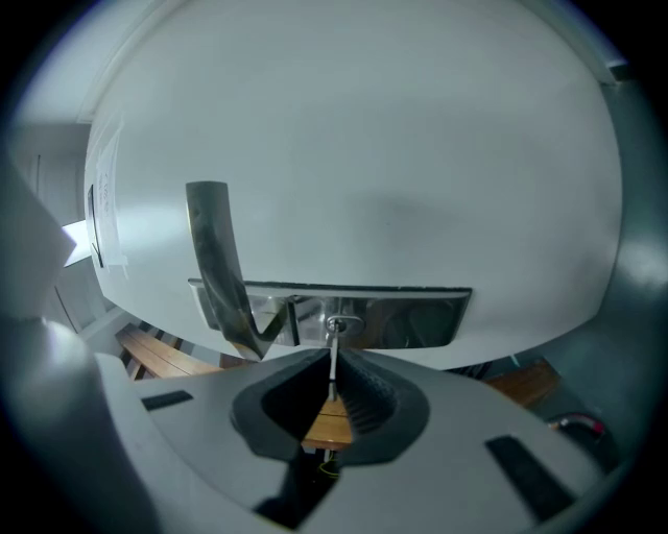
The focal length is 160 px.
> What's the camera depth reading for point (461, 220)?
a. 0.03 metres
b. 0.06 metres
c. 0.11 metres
c. 0.11 metres
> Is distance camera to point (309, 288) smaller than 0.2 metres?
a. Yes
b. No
a. Yes
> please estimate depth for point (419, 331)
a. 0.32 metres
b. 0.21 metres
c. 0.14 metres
c. 0.14 metres
